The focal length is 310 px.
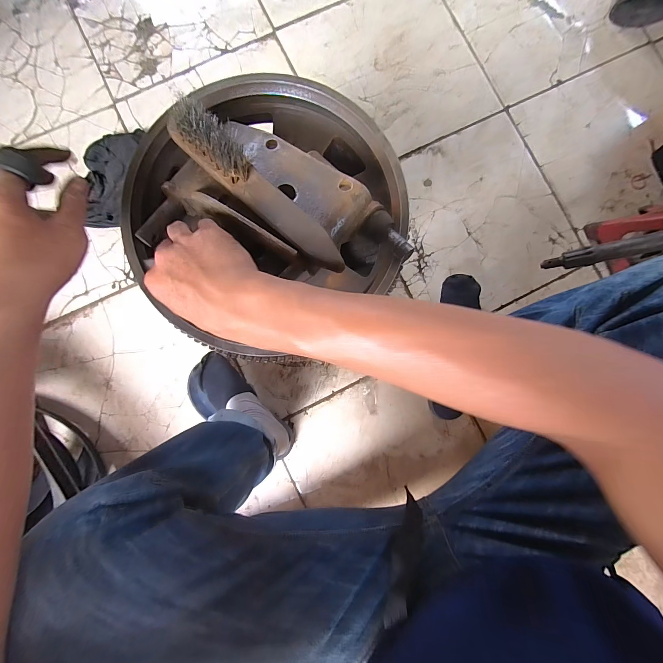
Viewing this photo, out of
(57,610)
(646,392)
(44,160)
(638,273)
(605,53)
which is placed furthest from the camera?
(605,53)

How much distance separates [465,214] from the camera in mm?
706

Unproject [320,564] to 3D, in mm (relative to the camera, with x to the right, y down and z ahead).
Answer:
(-11, 220, 296)

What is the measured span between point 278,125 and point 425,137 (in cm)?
48.4

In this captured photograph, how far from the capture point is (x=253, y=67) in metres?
0.72

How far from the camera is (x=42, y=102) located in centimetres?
70.0

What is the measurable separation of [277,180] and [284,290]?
15.9 cm

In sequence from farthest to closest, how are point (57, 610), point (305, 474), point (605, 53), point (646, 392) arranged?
point (605, 53), point (305, 474), point (57, 610), point (646, 392)

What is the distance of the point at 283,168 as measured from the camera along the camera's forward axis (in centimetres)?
31.4

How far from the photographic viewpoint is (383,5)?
0.72 meters

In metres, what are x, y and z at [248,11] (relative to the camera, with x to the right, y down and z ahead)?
(-0.189, -0.727, 0.715)

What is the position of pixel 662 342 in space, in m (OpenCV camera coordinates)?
(0.267, 0.009, 0.253)

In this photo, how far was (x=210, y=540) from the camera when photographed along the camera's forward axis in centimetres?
25.0

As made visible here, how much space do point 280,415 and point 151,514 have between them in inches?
16.55

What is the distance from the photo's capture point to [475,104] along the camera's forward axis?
0.72 meters

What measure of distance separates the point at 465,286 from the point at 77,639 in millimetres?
680

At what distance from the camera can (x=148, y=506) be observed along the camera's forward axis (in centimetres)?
25.0

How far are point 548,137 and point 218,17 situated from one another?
80.0 centimetres

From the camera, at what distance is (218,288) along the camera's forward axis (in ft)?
0.74

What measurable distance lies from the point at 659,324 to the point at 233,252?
0.34 meters

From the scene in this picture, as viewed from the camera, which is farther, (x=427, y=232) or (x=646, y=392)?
(x=427, y=232)

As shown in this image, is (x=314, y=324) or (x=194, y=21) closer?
(x=314, y=324)

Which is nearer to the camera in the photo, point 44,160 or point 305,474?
point 44,160
